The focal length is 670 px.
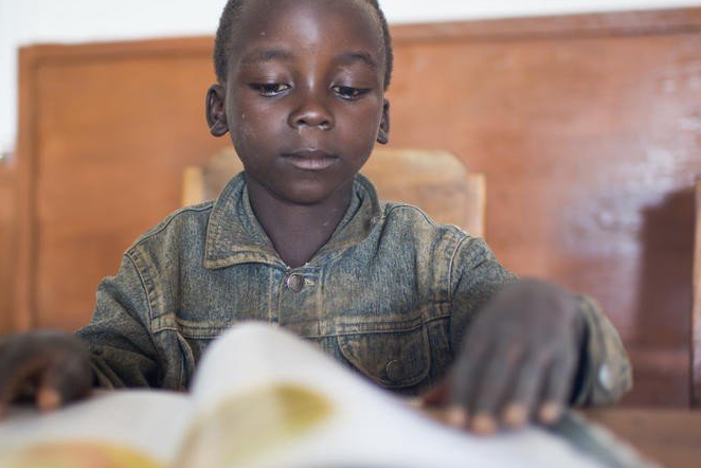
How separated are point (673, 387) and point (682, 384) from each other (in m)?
0.01

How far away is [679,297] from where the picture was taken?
3.92 feet

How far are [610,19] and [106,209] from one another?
1.03 m

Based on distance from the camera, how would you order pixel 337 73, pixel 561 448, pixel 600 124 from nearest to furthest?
1. pixel 561 448
2. pixel 337 73
3. pixel 600 124

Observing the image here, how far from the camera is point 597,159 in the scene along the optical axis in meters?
1.22

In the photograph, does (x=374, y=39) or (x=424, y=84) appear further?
(x=424, y=84)

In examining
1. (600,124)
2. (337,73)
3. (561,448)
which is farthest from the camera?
(600,124)

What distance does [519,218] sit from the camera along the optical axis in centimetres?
125

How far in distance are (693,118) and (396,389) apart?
2.78ft

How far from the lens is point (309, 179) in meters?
0.64

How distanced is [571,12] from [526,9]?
0.08 m

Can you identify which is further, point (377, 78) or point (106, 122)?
point (106, 122)

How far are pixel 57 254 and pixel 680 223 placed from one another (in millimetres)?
1205

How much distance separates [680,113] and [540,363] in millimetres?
1047

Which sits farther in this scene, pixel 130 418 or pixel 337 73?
pixel 337 73

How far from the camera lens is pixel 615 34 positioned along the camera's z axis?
3.95 ft

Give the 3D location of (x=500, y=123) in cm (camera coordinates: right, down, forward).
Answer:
(27, -20, 124)

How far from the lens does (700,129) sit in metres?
1.19

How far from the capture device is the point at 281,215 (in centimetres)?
70

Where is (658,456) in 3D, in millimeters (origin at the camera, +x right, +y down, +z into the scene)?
(140, 102, 316)

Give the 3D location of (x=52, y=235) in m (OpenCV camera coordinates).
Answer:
(-0.64, 0.00, 1.38)

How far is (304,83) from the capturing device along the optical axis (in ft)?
2.02

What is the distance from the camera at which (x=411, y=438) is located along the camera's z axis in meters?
0.21
